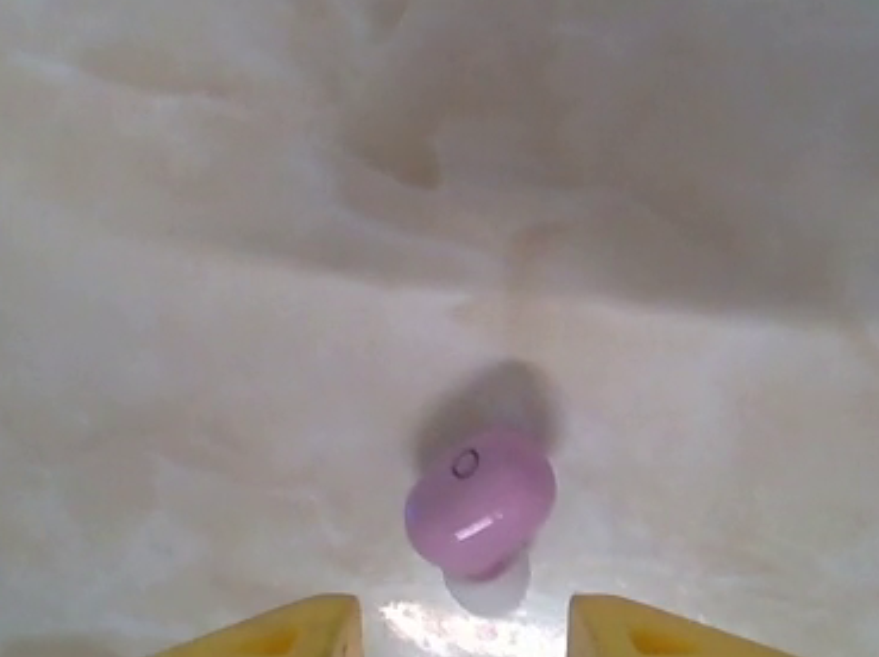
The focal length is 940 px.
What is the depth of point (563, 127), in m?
0.121
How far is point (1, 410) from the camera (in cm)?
14.0
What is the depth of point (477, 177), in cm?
12.4
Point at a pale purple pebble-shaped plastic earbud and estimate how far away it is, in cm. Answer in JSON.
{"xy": [484, 496], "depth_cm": 12.2}
